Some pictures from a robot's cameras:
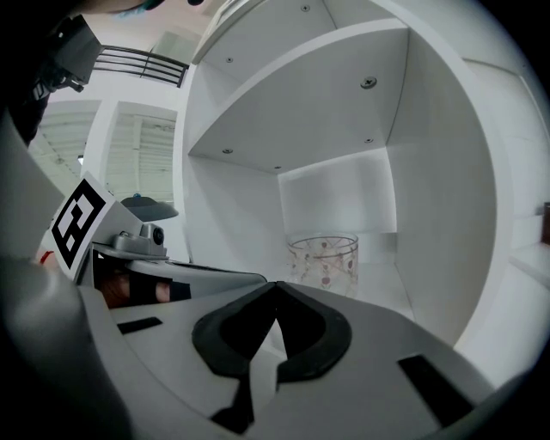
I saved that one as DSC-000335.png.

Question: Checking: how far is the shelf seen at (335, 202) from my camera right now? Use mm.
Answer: 286 mm

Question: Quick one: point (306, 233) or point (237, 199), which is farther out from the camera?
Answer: point (306, 233)

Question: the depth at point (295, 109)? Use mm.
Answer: 107 mm

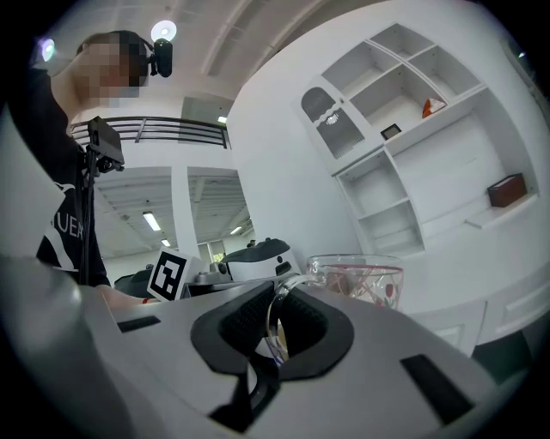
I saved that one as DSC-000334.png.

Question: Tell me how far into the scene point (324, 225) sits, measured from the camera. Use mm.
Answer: 1015 mm

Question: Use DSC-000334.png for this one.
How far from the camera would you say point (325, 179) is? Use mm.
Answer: 951 mm

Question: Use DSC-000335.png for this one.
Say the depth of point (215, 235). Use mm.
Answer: 190 mm

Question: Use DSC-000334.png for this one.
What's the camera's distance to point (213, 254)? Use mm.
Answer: 6046 mm

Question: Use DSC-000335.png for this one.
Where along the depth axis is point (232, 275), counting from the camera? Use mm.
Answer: 90 mm

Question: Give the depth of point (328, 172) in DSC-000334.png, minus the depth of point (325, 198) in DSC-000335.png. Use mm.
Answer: 632 mm

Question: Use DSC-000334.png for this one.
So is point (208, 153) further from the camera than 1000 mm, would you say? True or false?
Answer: true

